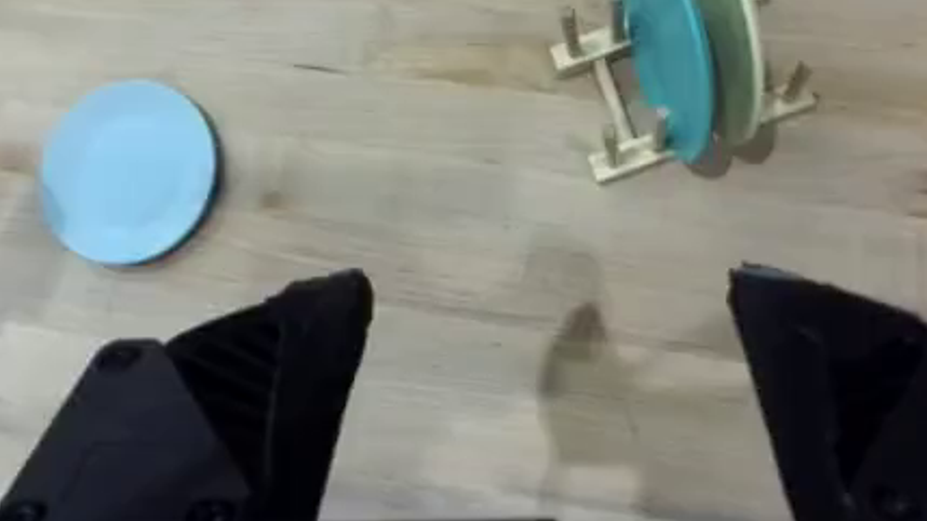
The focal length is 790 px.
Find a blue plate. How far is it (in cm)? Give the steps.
Position in the image: (128, 171)
Edge pixels: (60, 242), (198, 104)
Apparent size = √((198 − 60)² + (242 − 104)²) = 195 px
True size ≈ 11.9 cm
Depth = focal length × true size / apparent size = 790 × 11.9 / 195 = 48.2 cm
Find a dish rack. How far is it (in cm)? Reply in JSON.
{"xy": [593, 52], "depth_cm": 44.8}
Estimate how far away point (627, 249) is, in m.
0.445
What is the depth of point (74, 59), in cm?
50.9
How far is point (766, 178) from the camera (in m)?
0.441
